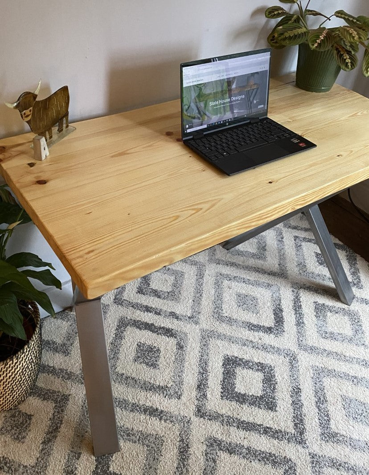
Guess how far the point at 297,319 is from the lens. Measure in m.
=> 2.37 m
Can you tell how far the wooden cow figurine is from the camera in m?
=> 1.75 m
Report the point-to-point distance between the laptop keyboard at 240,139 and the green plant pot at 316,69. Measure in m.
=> 0.45 m
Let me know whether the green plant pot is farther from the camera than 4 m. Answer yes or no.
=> no
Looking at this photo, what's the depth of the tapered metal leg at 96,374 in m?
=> 1.75 m
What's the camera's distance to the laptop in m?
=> 1.95 m
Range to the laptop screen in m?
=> 1.91 m
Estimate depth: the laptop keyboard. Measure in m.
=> 1.89 m
